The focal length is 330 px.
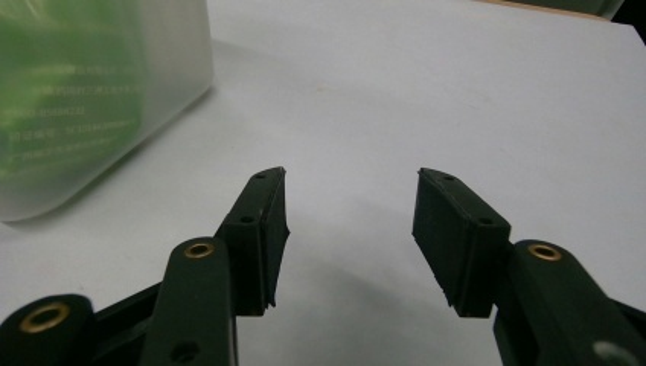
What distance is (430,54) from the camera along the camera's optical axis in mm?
242

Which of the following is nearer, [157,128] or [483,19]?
[157,128]

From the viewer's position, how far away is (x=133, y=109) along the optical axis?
14.8 cm

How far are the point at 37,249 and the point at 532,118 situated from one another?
0.25 m

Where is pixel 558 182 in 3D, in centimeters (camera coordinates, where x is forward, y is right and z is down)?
(16.2, 11.6, 0.0)

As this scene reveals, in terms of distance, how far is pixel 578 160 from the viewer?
0.17 metres

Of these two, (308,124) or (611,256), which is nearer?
(611,256)

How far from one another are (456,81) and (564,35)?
0.13 m

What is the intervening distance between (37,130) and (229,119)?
0.09 m

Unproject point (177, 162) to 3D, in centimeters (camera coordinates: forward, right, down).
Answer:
(16.1, -7.0, -1.0)

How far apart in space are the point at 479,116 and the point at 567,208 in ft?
0.23

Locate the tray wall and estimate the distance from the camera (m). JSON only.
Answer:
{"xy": [98, 98], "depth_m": 0.129}

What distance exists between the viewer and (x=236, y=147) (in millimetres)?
169

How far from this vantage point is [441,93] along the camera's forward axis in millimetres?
208

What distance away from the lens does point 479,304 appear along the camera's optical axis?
2.95 inches

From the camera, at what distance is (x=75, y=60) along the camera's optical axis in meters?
0.12

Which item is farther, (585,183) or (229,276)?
(585,183)

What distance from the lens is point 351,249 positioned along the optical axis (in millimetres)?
133
